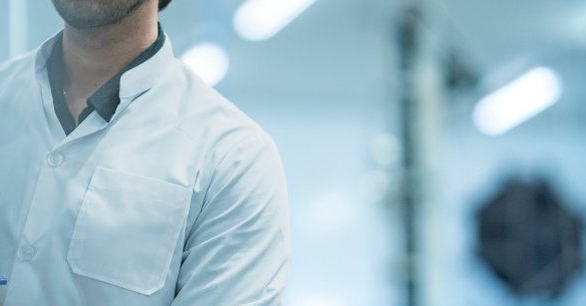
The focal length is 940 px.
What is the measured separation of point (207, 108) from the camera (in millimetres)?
1175

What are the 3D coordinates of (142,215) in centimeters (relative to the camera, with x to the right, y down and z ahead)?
(-17, 7, 106)

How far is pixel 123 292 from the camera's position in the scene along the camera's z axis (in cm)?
104

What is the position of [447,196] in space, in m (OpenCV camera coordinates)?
(0.52, 0.15, 3.29)

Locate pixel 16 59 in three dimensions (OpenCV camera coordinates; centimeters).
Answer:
(-33, -11, 111)

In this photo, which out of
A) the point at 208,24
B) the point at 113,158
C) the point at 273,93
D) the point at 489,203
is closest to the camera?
the point at 113,158

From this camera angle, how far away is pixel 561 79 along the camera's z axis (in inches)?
131

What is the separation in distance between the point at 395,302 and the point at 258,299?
2139 millimetres

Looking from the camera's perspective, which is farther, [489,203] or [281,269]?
[489,203]

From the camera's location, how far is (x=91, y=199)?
3.43 feet

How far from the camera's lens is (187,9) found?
152 centimetres

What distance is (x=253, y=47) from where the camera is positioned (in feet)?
6.55

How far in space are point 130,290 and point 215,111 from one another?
0.86 feet

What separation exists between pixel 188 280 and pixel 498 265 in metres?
2.44

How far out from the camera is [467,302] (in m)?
3.29

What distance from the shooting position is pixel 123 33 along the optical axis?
3.64 feet

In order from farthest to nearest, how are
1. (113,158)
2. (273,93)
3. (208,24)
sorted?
1. (273,93)
2. (208,24)
3. (113,158)

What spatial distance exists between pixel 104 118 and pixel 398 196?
7.05ft

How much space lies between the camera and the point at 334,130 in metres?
2.94

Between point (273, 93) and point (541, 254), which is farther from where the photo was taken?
point (541, 254)

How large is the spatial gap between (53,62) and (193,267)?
300mm

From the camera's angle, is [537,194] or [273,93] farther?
[537,194]

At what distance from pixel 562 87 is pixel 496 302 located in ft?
2.52
